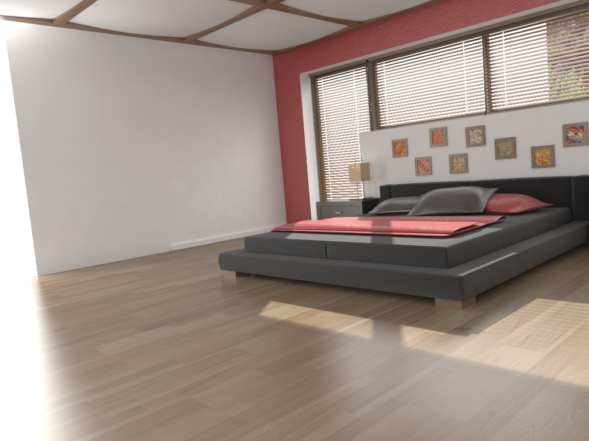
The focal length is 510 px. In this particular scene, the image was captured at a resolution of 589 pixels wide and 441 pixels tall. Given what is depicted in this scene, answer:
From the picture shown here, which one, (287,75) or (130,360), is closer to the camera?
(130,360)

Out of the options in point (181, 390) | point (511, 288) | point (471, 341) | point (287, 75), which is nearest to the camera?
point (181, 390)

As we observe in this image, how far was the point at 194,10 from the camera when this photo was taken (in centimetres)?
462

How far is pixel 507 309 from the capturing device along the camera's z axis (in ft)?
8.74

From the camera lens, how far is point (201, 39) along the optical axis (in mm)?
5764

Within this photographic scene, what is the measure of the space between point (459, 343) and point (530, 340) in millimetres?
295

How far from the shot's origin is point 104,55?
17.9 ft

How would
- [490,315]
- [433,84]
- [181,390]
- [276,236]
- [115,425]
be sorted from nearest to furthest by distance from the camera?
1. [115,425]
2. [181,390]
3. [490,315]
4. [276,236]
5. [433,84]

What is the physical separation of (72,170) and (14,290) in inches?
56.2

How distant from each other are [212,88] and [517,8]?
3.55 m

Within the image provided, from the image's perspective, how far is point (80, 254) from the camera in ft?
17.4

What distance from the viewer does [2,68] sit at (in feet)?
16.3

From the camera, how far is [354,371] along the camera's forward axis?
6.65 ft

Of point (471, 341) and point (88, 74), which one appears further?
point (88, 74)

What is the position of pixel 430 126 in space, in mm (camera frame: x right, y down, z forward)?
(1444, -998, 5414)

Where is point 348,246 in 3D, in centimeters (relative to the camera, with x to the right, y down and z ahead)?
(36, 17, 342)

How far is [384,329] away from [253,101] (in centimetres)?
498

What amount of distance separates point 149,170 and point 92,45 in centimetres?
144

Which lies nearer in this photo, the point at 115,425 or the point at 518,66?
the point at 115,425

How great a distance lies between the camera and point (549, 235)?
3747 mm

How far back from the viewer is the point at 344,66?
645 cm

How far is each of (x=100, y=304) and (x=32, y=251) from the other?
1.94 m

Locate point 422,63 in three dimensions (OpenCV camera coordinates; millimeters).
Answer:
(1428, -1755, 5692)
